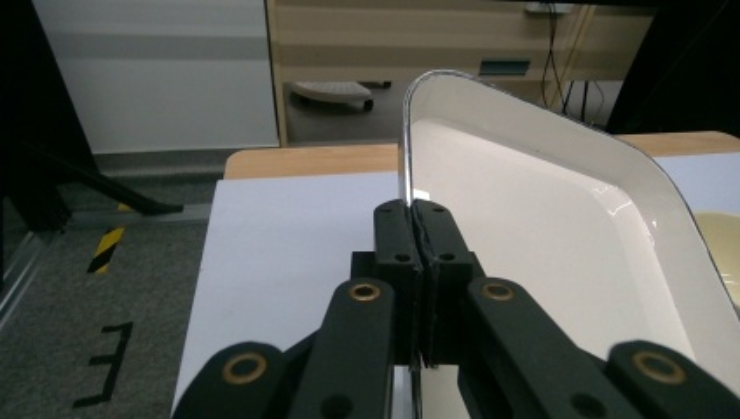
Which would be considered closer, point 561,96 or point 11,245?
point 11,245

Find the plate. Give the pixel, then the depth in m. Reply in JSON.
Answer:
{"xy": [540, 236], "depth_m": 0.195}

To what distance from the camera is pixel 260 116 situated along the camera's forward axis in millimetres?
1385

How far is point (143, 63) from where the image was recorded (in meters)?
1.201

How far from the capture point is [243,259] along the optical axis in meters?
0.311

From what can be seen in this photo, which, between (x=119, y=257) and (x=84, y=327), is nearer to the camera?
(x=84, y=327)

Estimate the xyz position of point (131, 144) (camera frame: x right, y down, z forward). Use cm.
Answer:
(-86.3, -23.7, 135.7)

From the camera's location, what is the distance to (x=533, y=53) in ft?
4.829

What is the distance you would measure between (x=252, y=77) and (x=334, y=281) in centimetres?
118.1

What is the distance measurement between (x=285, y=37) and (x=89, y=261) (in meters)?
0.924

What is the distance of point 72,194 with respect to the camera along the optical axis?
1291 millimetres

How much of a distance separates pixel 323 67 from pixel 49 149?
0.881 m

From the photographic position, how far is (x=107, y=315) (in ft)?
3.130

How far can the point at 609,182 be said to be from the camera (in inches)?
9.22

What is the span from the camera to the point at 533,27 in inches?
55.31

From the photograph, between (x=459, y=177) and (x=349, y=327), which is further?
(x=459, y=177)

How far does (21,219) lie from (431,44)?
4.826ft

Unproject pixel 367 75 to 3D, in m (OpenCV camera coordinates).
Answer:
(-0.013, -0.508, 1.439)
